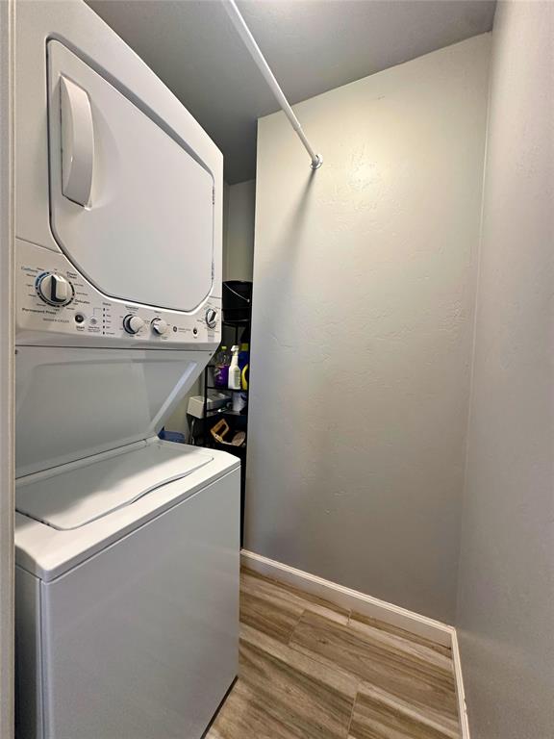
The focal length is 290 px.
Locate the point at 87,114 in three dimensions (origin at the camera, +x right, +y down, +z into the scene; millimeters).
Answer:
(-458, -616, 705)

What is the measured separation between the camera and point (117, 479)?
0.96 meters

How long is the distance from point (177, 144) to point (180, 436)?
167 cm

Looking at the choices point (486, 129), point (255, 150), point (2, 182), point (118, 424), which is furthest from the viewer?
point (255, 150)

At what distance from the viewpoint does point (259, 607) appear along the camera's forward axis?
170 centimetres

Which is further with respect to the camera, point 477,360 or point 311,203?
point 311,203

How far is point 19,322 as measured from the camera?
614mm

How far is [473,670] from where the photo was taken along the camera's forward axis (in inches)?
42.6

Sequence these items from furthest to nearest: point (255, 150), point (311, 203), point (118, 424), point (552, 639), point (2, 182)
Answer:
point (255, 150)
point (311, 203)
point (118, 424)
point (552, 639)
point (2, 182)

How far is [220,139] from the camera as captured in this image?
2121 millimetres

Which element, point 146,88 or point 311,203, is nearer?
point 146,88

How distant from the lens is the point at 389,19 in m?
1.31

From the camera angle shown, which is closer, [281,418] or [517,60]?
[517,60]

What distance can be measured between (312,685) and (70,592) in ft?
4.23

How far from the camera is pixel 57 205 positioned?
68 cm

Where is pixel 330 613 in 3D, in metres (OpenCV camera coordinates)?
(0.31, 1.40, 1.67)

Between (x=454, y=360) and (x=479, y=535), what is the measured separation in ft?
2.53

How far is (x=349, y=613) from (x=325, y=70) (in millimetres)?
3001

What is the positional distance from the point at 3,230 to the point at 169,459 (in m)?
0.92

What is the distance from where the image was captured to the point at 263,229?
1.93 m

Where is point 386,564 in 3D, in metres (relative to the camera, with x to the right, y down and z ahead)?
(0.61, 1.08, 1.62)

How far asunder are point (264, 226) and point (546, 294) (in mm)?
1645

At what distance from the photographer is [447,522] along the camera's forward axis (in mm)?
1484
